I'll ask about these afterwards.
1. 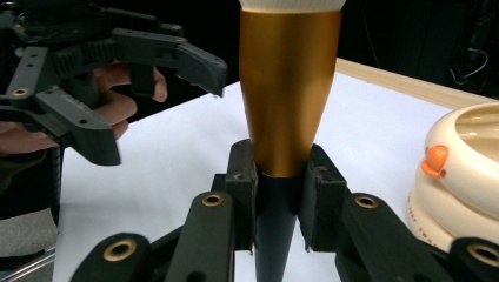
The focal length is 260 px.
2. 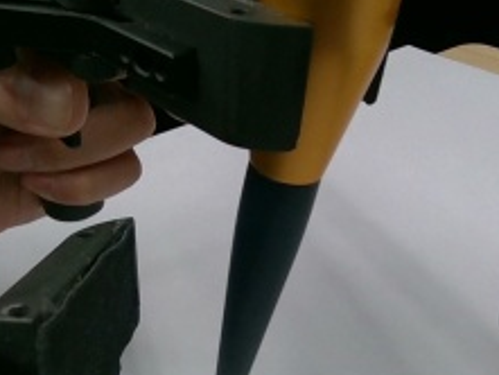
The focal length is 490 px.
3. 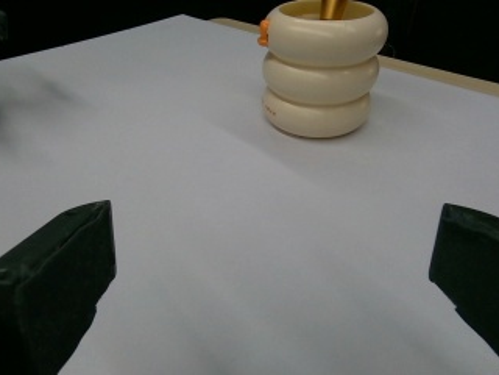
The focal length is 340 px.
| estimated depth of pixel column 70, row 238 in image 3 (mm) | 67 |
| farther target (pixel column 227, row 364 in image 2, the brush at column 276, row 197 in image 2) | pixel column 227, row 364 in image 2 |
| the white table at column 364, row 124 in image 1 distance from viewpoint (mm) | 352 |
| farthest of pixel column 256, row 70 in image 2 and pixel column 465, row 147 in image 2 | pixel column 465, row 147 in image 2 |
